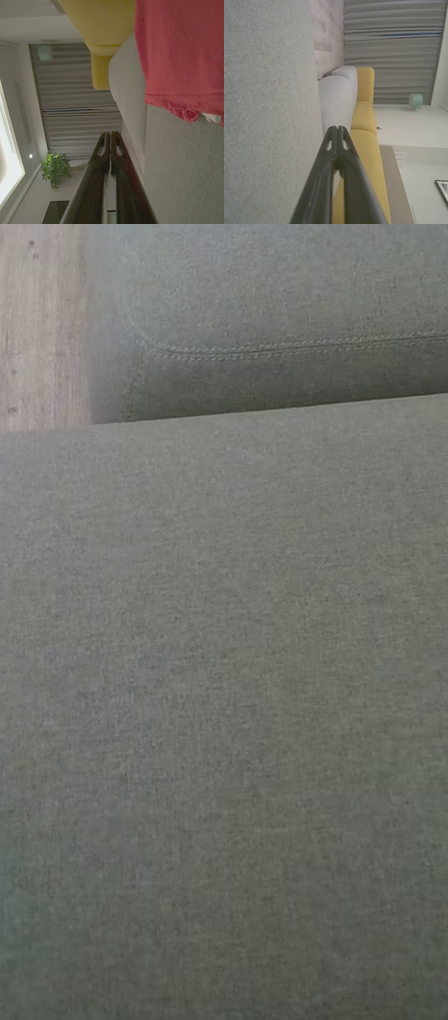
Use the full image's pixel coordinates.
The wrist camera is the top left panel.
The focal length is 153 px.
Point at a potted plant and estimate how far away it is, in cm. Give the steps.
Location: (55, 169)
Edges: (42, 177), (67, 158)
Size in the image = sqrt((67 - 42)^2 + (177 - 158)^2) = 31 px
Real size: about 69.0 cm
Depth = focal length * real size / size in the image = 153 * 69.0 / 31 = 340.5 cm
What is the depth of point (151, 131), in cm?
34.5
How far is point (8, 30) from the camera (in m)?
1.984
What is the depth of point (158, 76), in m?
0.183
